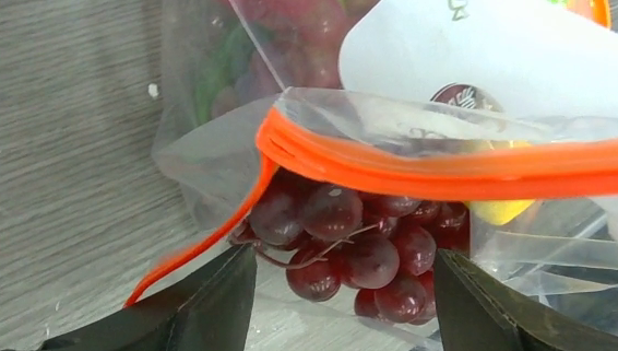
What's the distance between pixel (384, 120) and pixel (51, 123)?
[1] 29 centimeters
[2] 14 centimeters

2

Give me the direct distance from pixel (388, 18) to pixel (442, 309).
[1] 8 centimeters
[2] 16 centimeters

1

Which is further into the scene, pixel (442, 34) or pixel (51, 123)?
[1] pixel (442, 34)
[2] pixel (51, 123)

2

Please tell me the depth of pixel (384, 120) as seen from the camera.
[1] 5 centimeters
[2] 10 centimeters

2

What distance is pixel (347, 313) from the camera at?
[1] 38 centimeters
[2] 12 centimeters
[3] 17 centimeters
[4] 26 centimeters

4

